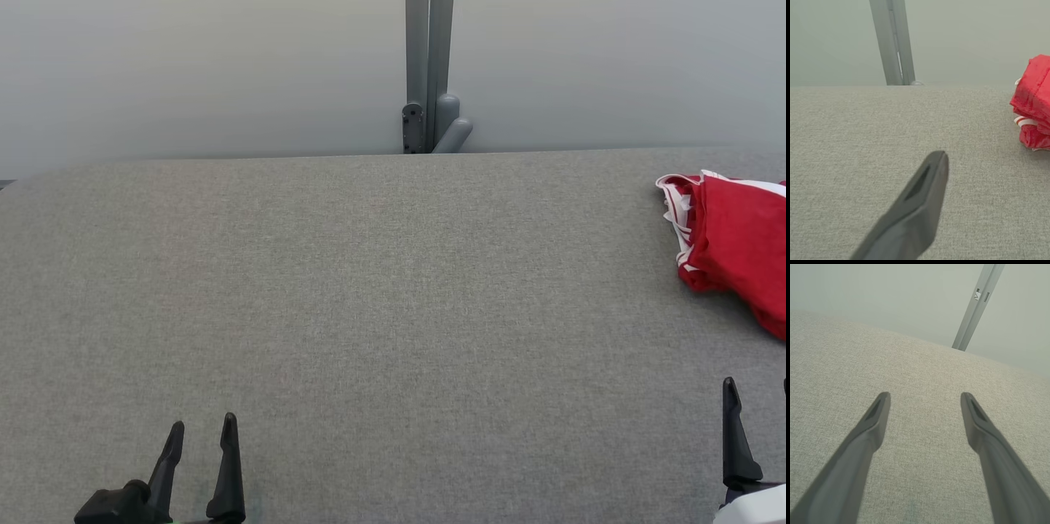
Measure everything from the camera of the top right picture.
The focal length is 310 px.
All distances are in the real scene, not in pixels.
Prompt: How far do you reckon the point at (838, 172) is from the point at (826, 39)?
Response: About 51.5 centimetres apart.

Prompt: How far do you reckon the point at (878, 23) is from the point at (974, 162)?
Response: About 50.7 centimetres apart.

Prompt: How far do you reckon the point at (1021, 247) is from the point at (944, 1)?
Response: About 57.5 centimetres apart.

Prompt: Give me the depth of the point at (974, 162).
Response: 29.3 centimetres from the camera.

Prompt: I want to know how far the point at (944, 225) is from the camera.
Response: I'd estimate 24.0 centimetres.

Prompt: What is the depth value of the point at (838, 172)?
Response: The camera is 30.9 centimetres from the point at (838, 172).

